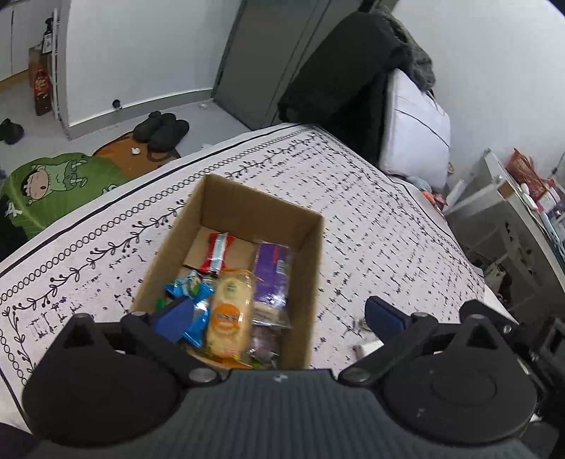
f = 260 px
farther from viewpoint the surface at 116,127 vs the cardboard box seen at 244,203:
the surface at 116,127
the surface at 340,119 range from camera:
60.4 cm
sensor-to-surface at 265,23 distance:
101.2 cm
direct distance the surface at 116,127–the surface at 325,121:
103.1 cm
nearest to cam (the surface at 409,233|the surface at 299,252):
the surface at 299,252
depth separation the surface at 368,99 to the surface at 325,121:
8.1 cm
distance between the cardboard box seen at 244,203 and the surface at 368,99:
43.9 cm
